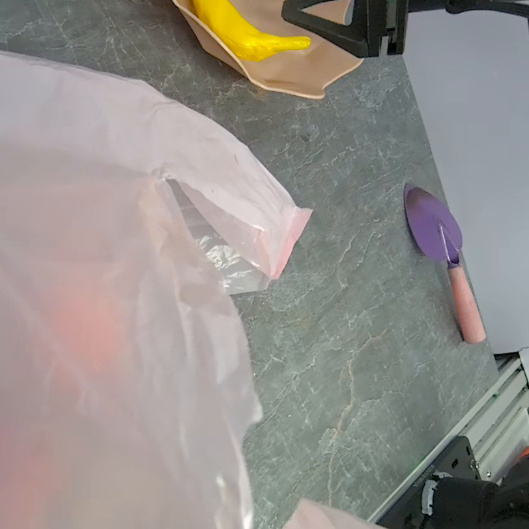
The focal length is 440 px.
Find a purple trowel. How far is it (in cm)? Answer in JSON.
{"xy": [432, 224], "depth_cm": 55.6}
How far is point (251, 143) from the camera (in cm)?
41.4
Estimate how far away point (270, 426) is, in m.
0.372
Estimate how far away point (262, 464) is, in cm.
36.2
